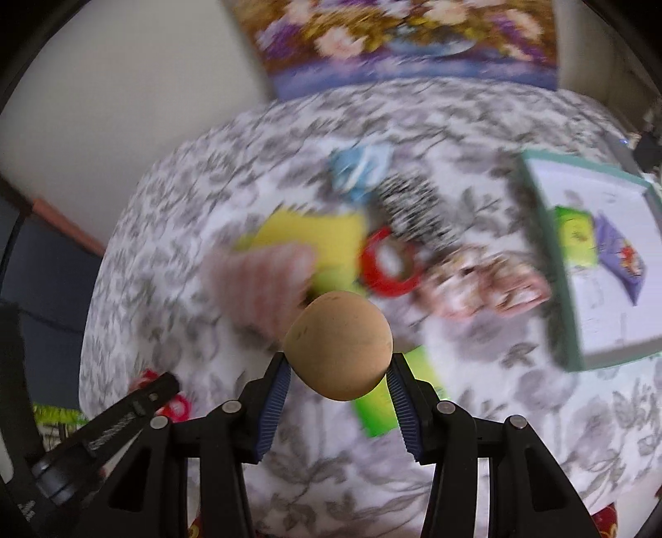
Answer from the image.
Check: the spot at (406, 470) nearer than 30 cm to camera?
yes

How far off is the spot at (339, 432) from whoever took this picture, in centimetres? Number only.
18.6

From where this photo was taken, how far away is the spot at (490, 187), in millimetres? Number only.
220

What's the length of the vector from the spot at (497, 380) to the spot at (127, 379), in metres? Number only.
0.475

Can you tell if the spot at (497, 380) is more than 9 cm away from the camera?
yes

